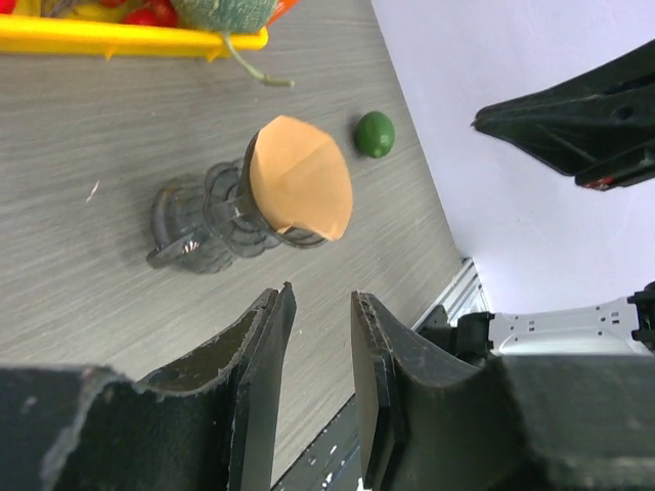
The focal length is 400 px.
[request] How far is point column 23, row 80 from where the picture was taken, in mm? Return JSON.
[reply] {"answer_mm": 348}
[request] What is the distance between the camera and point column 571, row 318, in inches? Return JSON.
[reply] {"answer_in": 21.3}
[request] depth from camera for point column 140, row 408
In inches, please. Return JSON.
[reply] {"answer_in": 1.5}
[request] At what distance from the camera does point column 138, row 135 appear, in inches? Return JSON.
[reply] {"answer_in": 16.4}
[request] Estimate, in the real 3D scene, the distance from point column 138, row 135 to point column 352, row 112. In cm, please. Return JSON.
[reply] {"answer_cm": 39.6}
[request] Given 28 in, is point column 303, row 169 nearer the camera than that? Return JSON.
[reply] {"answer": true}
